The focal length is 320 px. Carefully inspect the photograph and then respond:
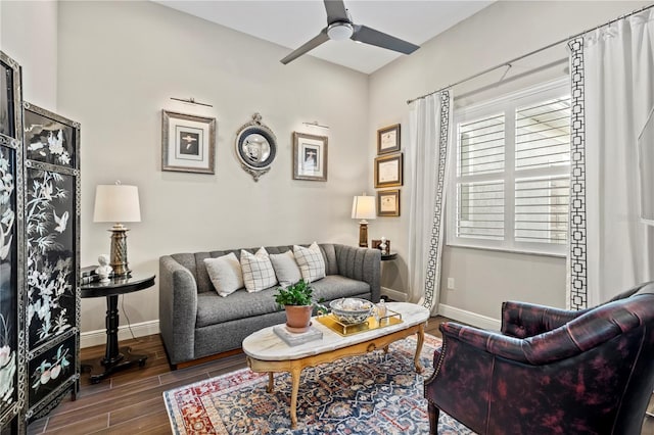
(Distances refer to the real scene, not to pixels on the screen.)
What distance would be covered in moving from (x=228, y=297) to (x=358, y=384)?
1.33 metres

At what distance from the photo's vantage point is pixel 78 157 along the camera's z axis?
2.15 meters

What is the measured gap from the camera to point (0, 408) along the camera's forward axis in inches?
56.1

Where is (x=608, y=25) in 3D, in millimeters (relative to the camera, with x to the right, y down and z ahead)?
(2042, -1397, 2336)

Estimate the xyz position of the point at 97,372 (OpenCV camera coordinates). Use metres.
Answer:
(-1.70, 1.15, 2.39)

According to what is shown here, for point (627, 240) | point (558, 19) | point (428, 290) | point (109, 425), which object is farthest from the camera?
point (428, 290)

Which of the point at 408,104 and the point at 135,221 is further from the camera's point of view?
the point at 408,104

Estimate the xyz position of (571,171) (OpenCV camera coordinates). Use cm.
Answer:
(190, -36, 250)

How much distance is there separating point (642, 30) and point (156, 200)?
4.10 m

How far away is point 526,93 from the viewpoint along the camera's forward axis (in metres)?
2.99

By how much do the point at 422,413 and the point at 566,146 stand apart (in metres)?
2.44

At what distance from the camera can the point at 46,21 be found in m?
2.47

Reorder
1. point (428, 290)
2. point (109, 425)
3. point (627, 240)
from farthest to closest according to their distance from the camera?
point (428, 290) > point (627, 240) > point (109, 425)

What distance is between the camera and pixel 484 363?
1348 millimetres

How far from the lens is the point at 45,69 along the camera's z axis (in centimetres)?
248

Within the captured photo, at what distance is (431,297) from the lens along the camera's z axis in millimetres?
3633

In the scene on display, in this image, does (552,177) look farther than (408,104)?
No

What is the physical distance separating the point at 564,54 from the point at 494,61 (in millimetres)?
648

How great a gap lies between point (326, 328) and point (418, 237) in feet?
6.94

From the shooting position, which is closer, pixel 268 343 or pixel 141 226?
pixel 268 343

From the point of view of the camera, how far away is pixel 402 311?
2.43 metres

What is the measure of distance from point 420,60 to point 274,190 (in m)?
2.39

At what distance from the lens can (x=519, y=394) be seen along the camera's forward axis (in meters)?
1.24
